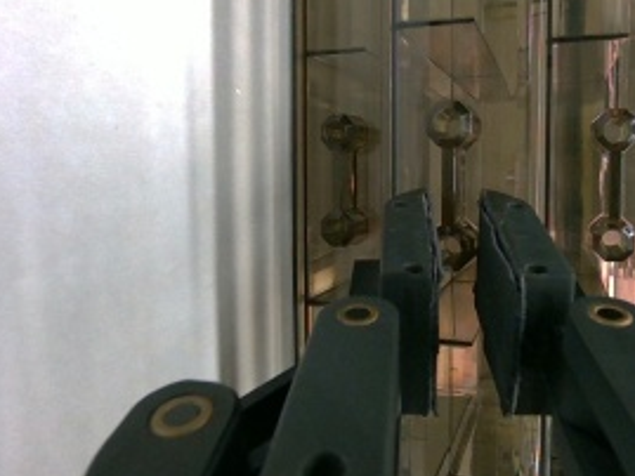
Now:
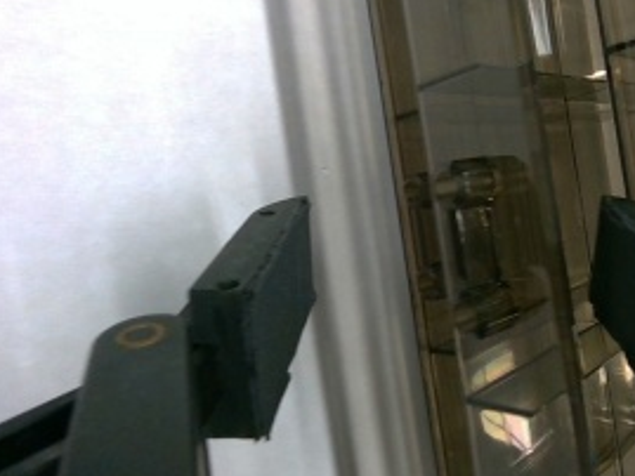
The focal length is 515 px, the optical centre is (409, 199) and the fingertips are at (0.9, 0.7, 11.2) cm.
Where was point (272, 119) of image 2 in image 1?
[206, 36]
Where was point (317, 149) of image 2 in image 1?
[236, 68]
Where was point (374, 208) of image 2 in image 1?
[274, 138]
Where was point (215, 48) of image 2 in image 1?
out of view
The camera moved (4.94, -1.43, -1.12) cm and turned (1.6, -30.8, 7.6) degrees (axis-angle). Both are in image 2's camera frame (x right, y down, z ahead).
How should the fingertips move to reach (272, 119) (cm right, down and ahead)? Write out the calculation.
Same point in image 1: (206, 36)
Lens distortion: small
With the camera's turn undone = (206, 36) rotated by (-1.6, 30.8, -7.6) degrees = (476, 70)
Disparity in x = 476 − 272 = 204 px
Pixels from centre = 476 − 409 = 67 px
Depth = (focal length × move right − pixels from centre × move ahead) ÷ disparity = (515 × 4.94 − 67 × (-1.12)) ÷ 204 = (2544.1 − (-75.04)) ÷ 204 = 2619.14 ÷ 204 = 12.8 cm
Right of the camera = (x − centre x) × depth ÷ focal length = (272 − 409) × 12.8 ÷ 515 = -3.4 cm
Down from the camera = (y − centre y) × depth ÷ focal length = (119 − 199) × 12.8 ÷ 515 = -2.0 cm
From the fingertips = (right, down, depth) − fingertips = (-3.4, -2.0, 12.8) − (0.9, 0.7, 11.2) = (-4.3, -2.7, 1.6) cm
If I closed now, would that point be between the fingertips? no
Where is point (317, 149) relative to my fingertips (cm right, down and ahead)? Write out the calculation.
Same point in image 1: (236, 68)
Lens distortion: small
With the camera's turn undone = (236, 68) rotated by (-1.6, 30.8, -7.6) degrees = (506, 93)
Disparity in x = 506 − 317 = 189 px
Pixels from centre = 506 − 409 = 97 px
Depth = (focal length × move right − pixels from centre × move ahead) ÷ disparity = (515 × 4.94 − 97 × (-1.12)) ÷ 189 = (2544.1 − (-108.64)) ÷ 189 = 2652.74 ÷ 189 = 14.0 cm
Right of the camera = (x − centre x) × depth ÷ focal length = (317 − 409) × 14.0 ÷ 515 = -2.5 cm
Down from the camera = (y − centre y) × depth ÷ focal length = (149 − 199) × 14.0 ÷ 515 = -1.4 cm
From the fingertips = (right, down, depth) − fingertips = (-2.5, -1.4, 14.0) − (0.9, 0.7, 11.2) = (-3.4, -2.1, 2.8) cm
If I closed now, would that point be between the fingertips? no
